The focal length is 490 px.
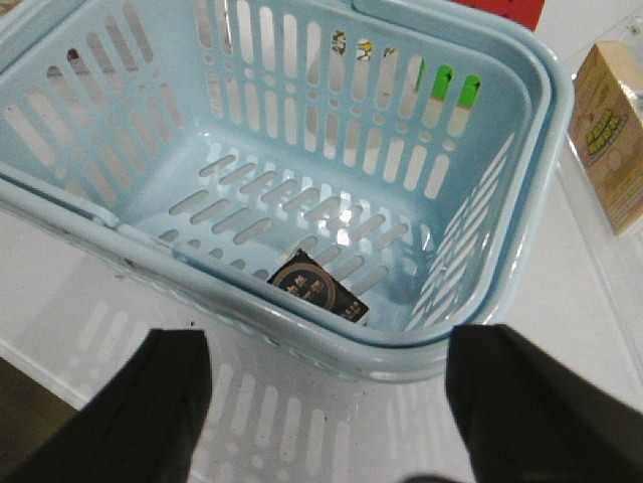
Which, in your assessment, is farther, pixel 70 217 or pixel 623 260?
pixel 623 260

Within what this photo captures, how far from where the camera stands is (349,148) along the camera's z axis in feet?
1.419

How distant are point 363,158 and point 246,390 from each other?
0.681 feet

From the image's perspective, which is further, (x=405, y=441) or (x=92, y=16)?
(x=405, y=441)

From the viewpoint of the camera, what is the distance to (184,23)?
0.391 m

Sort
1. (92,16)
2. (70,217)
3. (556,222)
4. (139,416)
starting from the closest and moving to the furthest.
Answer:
(139,416)
(70,217)
(92,16)
(556,222)

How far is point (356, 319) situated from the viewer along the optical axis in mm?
365

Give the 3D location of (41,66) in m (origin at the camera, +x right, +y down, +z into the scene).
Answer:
(-0.169, -0.100, 0.306)

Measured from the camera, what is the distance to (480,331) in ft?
0.362

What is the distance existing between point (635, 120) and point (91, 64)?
1.351 ft

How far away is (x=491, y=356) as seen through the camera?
101 mm

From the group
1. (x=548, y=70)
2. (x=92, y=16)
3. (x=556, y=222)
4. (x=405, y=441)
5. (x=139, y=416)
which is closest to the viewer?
(x=139, y=416)

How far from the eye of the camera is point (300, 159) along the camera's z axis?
0.462 metres

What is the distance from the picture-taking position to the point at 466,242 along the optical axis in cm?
28.1

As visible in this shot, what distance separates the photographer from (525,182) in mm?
241

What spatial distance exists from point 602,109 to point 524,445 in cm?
44.2

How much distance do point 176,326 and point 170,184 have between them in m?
0.135

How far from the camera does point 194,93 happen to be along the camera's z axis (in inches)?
17.51

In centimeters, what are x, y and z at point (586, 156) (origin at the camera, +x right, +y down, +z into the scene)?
(25.0, -6.8, 46.6)

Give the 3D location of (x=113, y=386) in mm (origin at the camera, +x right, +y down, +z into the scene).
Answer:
(-37, 28, 90)

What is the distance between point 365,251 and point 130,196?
8.20 inches

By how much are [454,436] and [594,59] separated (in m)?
0.345

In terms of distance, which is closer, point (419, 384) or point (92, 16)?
point (92, 16)
